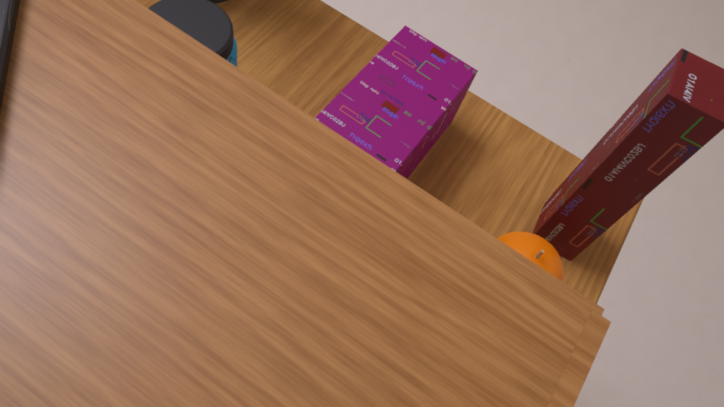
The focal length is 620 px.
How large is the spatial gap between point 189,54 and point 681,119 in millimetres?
278

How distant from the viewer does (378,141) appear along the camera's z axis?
1.470 feet

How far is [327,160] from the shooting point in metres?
0.244

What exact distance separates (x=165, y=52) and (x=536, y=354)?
188 millimetres

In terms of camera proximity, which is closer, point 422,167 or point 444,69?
point 444,69

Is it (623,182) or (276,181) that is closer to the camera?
(276,181)

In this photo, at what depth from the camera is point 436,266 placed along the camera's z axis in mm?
230

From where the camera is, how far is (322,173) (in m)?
0.241

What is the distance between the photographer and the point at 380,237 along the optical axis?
0.231 meters

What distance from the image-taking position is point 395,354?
0.210 m

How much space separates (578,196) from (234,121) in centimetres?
29.2

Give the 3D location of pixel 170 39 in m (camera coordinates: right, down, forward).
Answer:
(-0.080, -0.069, 0.259)

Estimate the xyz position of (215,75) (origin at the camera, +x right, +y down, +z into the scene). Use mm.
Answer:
(-60, -53, 254)

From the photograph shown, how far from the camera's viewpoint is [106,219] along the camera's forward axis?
21.5 cm

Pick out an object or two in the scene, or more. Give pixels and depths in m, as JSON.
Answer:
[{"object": "box", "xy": [636, 153], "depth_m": 0.395}]

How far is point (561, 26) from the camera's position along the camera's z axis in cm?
179.8

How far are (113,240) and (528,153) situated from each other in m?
0.426

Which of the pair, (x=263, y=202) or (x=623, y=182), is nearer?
(x=263, y=202)
